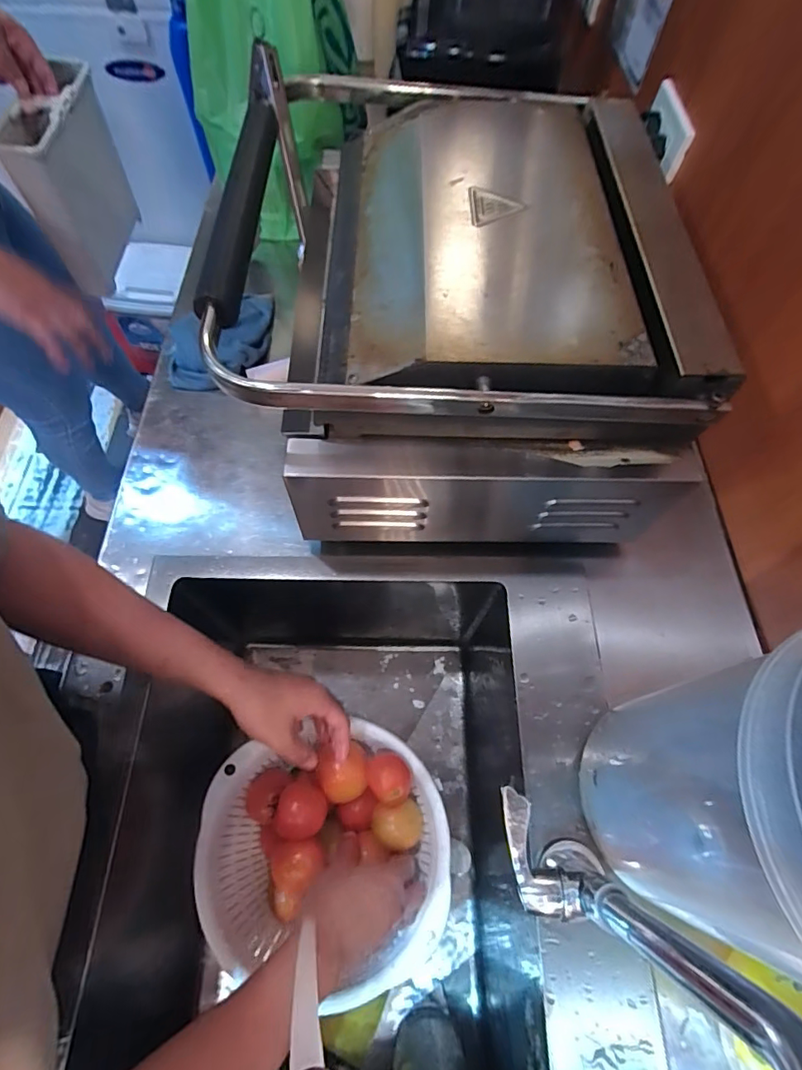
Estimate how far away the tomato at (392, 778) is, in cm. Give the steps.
Endpoints: (388, 750), (388, 805)
Actual span ~ 5.5 cm
Span in the image = 805 - 750 = 55 px
Focal length ~ 490 px
Distance = focal length * actual span / span in the image = 490 * 5.5 / 55 = 49.0 cm
